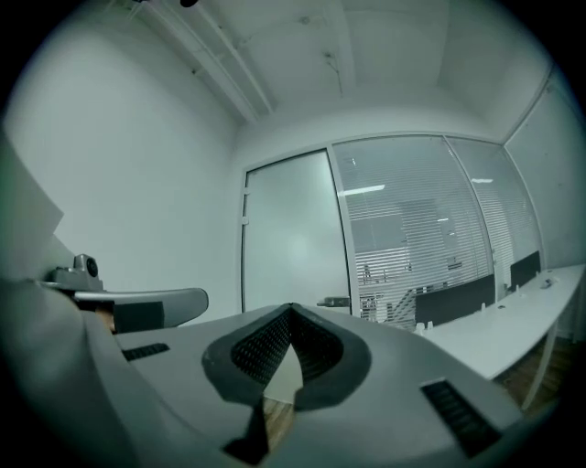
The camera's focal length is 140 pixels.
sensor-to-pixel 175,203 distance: 34.5 inches.
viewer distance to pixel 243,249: 48.3 inches.
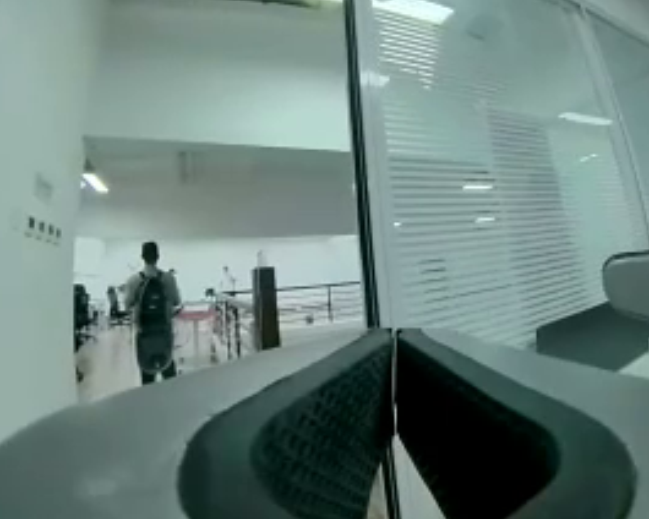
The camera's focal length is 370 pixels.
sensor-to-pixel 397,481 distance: 30.6 inches.
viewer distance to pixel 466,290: 34.1 inches.
